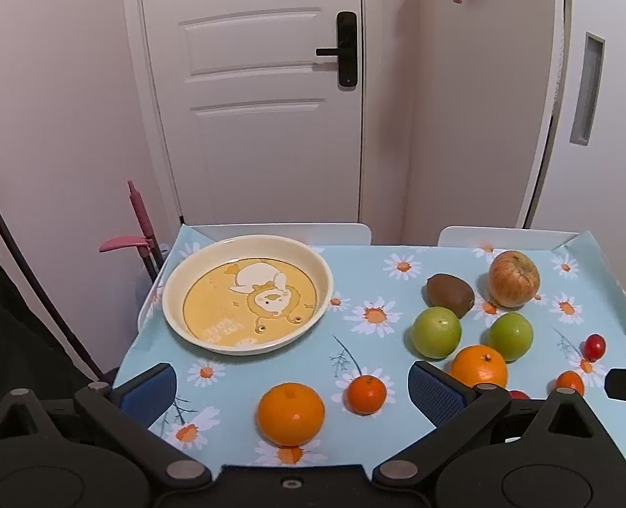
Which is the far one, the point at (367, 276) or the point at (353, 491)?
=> The point at (367, 276).
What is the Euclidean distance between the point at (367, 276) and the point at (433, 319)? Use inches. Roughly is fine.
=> 6 inches.
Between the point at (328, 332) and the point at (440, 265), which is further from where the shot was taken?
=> The point at (440, 265).
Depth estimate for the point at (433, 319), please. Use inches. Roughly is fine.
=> 14 inches.
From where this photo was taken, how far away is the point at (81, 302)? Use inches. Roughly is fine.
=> 34 inches.
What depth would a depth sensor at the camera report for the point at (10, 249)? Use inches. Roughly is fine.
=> 16 inches.
